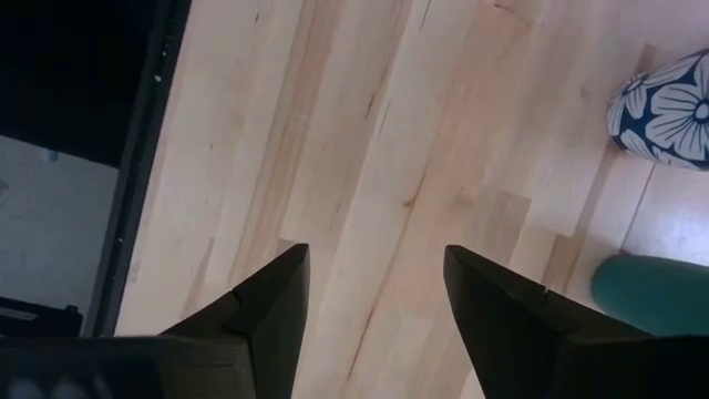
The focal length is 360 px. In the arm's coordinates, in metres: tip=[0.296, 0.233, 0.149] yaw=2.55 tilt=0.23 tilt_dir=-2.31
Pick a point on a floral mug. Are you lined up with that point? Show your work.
Floral mug: at (658, 112)
Where the gripper would land: (360, 196)
Gap right in the picture ≈ 0.184 m
Gap up in the picture ≈ 0.058 m
Picture right, in the arm's axes = (cos(yaw), sin(yaw)) = (cos(2.55), sin(2.55)) = (-0.830, 0.558)
Picture up, in the arm's axes = (-sin(yaw), cos(yaw)) = (-0.558, -0.830)
Move = gap right · picture right + gap up · picture up = 0.184 · (-0.830, 0.558) + 0.058 · (-0.558, -0.830) = (-0.185, 0.055) m
New position = tip + move = (0.296, 0.233) + (-0.185, 0.055) = (0.111, 0.288) m
Distance to move = √((-0.185)² + 0.055²) = 0.193 m
Lined up (within 0.02 m)? 0.193 ≥ 0.02, so no
